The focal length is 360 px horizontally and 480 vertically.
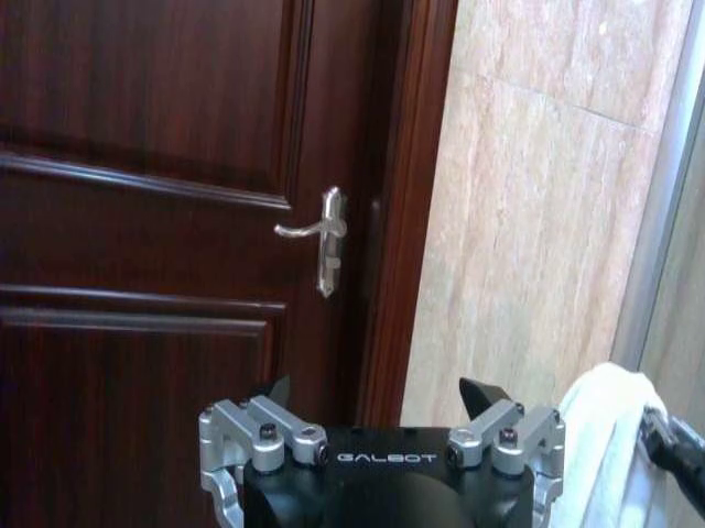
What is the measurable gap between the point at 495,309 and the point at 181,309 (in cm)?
56.8

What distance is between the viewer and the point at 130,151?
54.6cm

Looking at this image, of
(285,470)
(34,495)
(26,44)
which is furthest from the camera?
(34,495)

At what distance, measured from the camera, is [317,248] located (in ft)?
2.130

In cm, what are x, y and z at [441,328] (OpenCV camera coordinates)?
(15.4, 8.3, 66.1)

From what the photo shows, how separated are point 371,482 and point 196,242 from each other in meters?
0.547

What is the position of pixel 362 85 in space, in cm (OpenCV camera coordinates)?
(0.9, -23.8, 61.8)

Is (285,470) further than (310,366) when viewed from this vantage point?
No

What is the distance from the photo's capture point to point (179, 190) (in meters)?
0.572

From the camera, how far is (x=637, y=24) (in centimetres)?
66.1

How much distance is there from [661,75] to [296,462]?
890 mm

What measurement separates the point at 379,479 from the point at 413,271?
1.574 ft

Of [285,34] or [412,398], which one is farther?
[412,398]

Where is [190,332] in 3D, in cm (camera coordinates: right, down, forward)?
(-29.0, 8.3, 61.7)

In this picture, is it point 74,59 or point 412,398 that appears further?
point 412,398

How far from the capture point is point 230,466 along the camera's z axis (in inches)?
6.56

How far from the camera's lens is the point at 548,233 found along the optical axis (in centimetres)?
68.3

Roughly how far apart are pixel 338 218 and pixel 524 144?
348 millimetres

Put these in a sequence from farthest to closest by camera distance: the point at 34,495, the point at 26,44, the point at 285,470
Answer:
the point at 34,495, the point at 26,44, the point at 285,470

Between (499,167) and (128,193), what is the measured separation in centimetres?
61.6

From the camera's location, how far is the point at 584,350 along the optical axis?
2.488 feet

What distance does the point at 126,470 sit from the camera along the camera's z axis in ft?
2.079

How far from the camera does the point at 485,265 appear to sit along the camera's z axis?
26.04 inches
